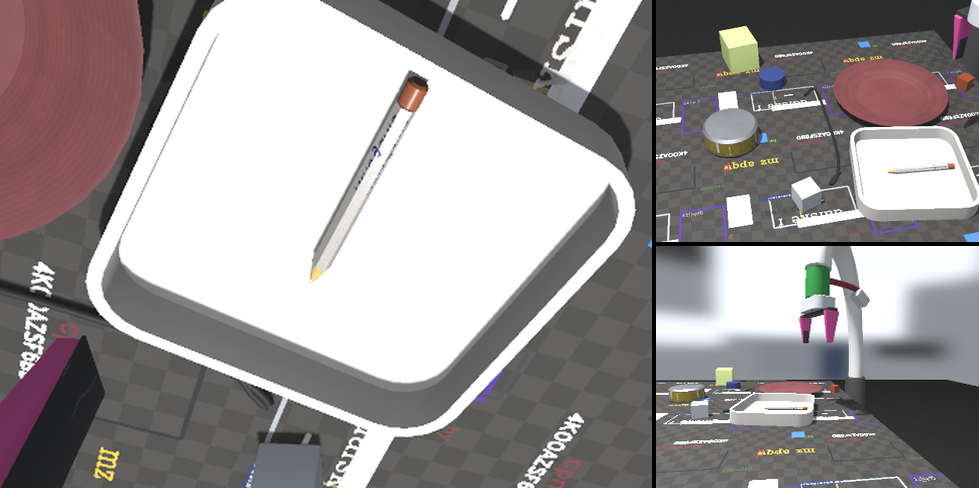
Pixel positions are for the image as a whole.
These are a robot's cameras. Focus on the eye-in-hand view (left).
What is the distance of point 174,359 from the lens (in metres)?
0.39

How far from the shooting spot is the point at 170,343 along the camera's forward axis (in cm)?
35.0

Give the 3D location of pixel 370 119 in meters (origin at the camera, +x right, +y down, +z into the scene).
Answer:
(0.016, -0.045, 0.296)

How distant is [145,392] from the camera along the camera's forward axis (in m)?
0.41

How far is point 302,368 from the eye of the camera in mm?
371

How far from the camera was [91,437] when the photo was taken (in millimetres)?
434

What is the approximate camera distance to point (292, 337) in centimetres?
37.0

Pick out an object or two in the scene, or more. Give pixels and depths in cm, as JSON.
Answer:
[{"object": "tray", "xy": [417, 245], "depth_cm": 33.0}, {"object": "cube", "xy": [286, 487], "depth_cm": 40.0}, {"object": "pencil", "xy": [369, 174], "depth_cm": 30.2}]

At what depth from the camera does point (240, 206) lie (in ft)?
1.08

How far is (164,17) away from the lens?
286mm

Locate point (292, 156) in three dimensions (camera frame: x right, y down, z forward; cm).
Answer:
(-1.2, -3.3, 31.0)
